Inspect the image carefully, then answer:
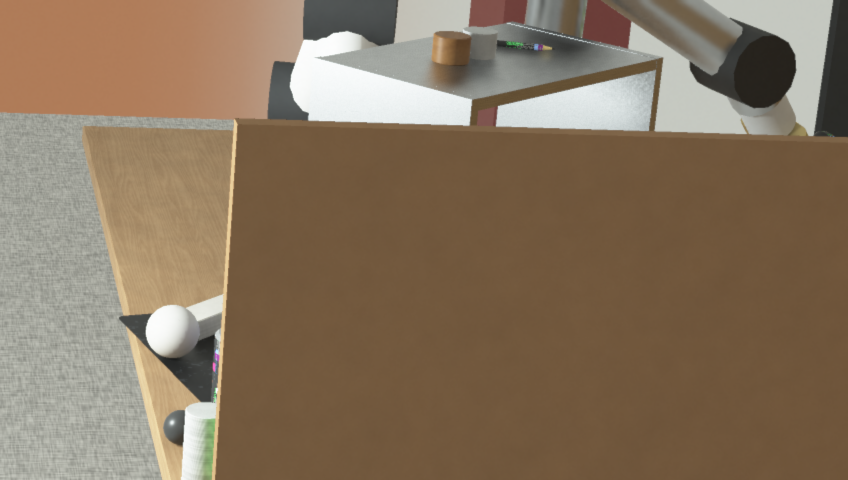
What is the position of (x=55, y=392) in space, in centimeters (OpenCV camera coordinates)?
(-80.5, 33.3, 476.8)

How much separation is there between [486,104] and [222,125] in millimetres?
4855

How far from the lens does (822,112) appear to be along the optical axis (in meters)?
4.900

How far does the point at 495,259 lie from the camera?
194.1cm

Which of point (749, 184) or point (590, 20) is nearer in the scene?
point (749, 184)

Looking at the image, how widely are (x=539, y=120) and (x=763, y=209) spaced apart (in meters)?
0.707

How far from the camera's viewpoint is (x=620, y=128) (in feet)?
8.488

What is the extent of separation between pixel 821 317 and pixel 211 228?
4.704ft

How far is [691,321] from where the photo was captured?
6.565 feet

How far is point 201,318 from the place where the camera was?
2.811m

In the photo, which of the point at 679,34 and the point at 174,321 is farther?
the point at 679,34

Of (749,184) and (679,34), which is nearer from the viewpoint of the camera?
(749,184)

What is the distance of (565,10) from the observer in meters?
2.879

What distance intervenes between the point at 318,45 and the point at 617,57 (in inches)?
17.16

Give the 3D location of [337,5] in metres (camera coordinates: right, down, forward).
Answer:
(-0.108, -0.293, 2.722)

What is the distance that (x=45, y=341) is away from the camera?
16.606 ft

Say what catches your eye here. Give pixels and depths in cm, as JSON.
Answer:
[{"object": "cylinder", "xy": [451, 48], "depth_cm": 240.1}]

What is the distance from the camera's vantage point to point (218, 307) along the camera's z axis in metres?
2.857
